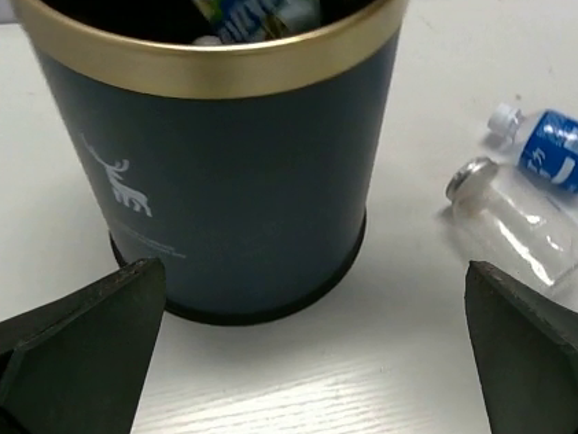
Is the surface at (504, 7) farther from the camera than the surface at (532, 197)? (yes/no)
yes
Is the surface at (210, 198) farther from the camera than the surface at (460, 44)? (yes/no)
no
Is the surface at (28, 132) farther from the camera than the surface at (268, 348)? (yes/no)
yes
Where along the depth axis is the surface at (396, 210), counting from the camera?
about 51.3 centimetres
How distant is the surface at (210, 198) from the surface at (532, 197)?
about 29.5 centimetres
